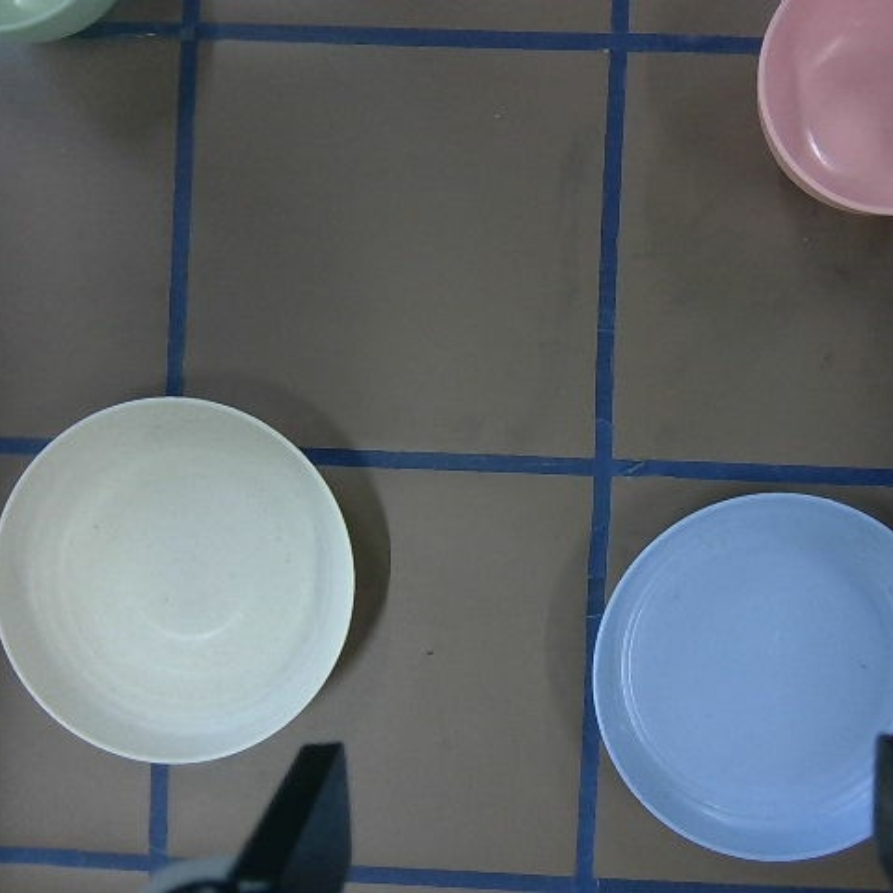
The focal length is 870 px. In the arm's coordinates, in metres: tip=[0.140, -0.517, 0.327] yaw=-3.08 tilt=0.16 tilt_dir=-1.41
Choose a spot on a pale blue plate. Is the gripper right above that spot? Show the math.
Pale blue plate: pixel (780, 674)
Going straight down, the gripper lands at: (575, 576)
Gap right in the picture ≈ 0.114 m
Gap up in the picture ≈ -0.057 m
Picture right, in the arm's axes = (cos(yaw), sin(yaw)) = (cos(-3.08), sin(-3.08)) = (-0.998, -0.062)
Picture up, in the arm's axes = (-sin(yaw), cos(yaw)) = (0.062, -0.998)
Move = gap right * picture right + gap up * picture up = 0.114 * (-0.998, -0.062) + (-0.057) * (0.062, -0.998) = (-0.117, 0.050) m
New position = tip + move = (0.140, -0.517) + (-0.117, 0.050) = (0.023, -0.467) m
Distance to move = sqrt((-0.117)^2 + 0.050^2) = 0.127 m
Lined up (within 0.02 m)? 0.127 >= 0.02, so no
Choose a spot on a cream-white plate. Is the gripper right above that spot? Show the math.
Cream-white plate: pixel (170, 579)
Going straight down, the gripper lands at: (575, 576)
Gap right in the picture ≈ -0.232 m
Gap up in the picture ≈ 0.003 m
Picture right, in the arm's axes = (cos(yaw), sin(yaw)) = (cos(-3.08), sin(-3.08)) = (-0.998, -0.062)
Picture up, in the arm's axes = (-sin(yaw), cos(yaw)) = (0.062, -0.998)
Move = gap right * picture right + gap up * picture up = -0.232 * (-0.998, -0.062) + 0.003 * (0.062, -0.998) = (0.232, 0.011) m
New position = tip + move = (0.140, -0.517) + (0.232, 0.011) = (0.372, -0.506) m
Distance to move = sqrt(0.232^2 + 0.011^2) = 0.232 m
Lined up (within 0.02 m)? 0.232 >= 0.02, so no
